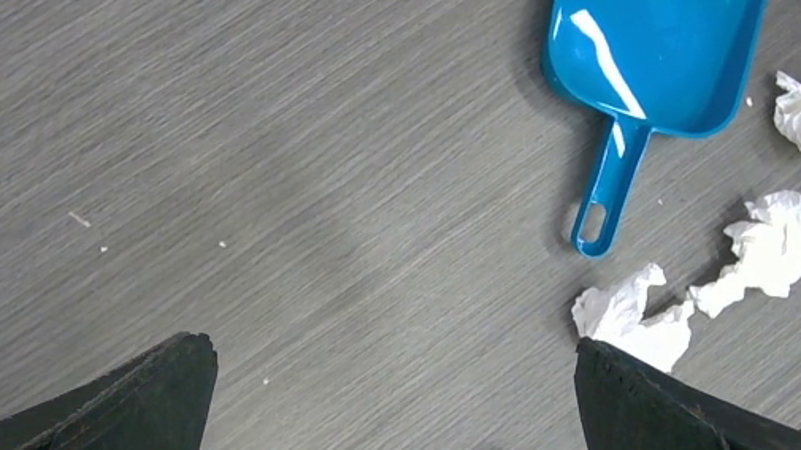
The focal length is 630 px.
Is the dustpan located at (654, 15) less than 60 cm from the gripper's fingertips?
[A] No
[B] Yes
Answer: [B] Yes
